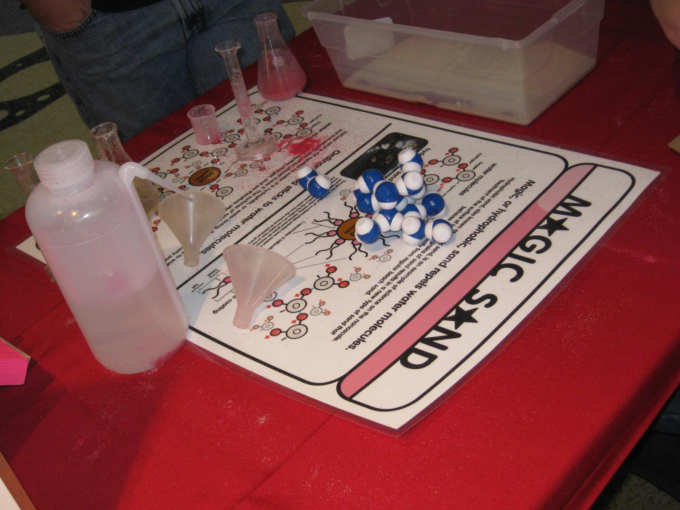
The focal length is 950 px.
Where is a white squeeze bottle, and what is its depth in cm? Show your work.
Pixel: (105, 258)
Endpoints: (54, 144), (154, 366)
Apparent span = sqrt((154 - 54)**2 + (366 - 144)**2) = 243 px
Real span ~ 18.0 cm
Depth = focal length * real span / apparent span = 950 * 18.0 / 243 = 70.4 cm
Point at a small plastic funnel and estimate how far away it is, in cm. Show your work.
Pixel: (254, 277)
Endpoints: (239, 327), (263, 248)
Apparent span = sqrt((263 - 239)**2 + (327 - 248)**2) = 83 px
Real span ~ 7.0 cm
Depth = focal length * real span / apparent span = 950 * 7.0 / 83 = 80.1 cm
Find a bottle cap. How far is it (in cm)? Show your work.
Pixel: (64, 164)
Endpoints: (37, 173), (90, 154)
Apparent span = sqrt((90 - 37)**2 + (173 - 154)**2) = 56 px
Real span ~ 4.0 cm
Depth = focal length * real span / apparent span = 950 * 4.0 / 56 = 67.9 cm
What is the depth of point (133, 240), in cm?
70.9
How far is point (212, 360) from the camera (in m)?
0.77
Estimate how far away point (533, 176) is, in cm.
85.2
